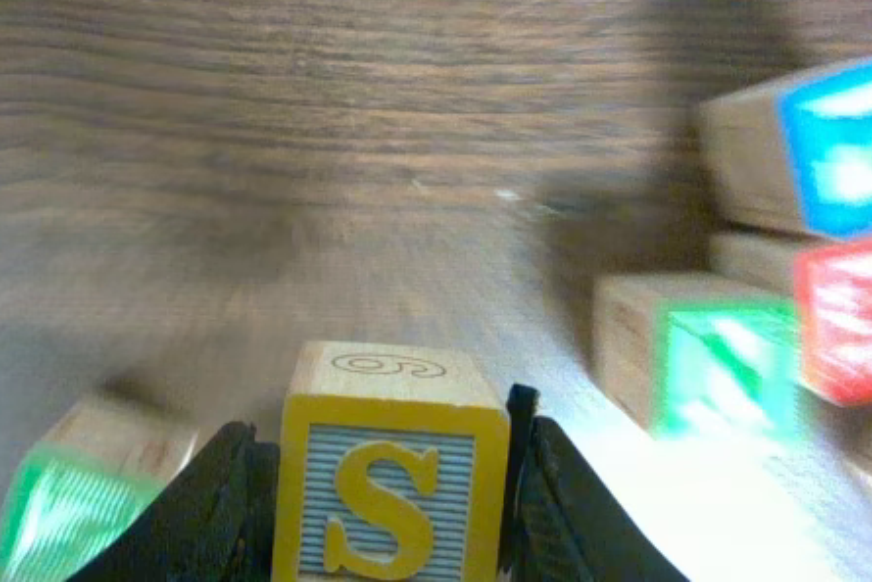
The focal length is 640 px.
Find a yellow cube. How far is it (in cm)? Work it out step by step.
Position in the image: (396, 432)
Edges: (280, 459), (505, 476)
Size in the image = sqrt((505 - 280)^2 + (476 - 459)^2) = 226 px
Physical size ≈ 2.8 cm
Depth = focal length * physical size / size in the image = 640 * 2.8 / 226 = 7.9 cm
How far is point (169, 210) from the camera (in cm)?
15.5
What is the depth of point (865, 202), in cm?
12.4
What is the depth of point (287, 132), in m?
0.153
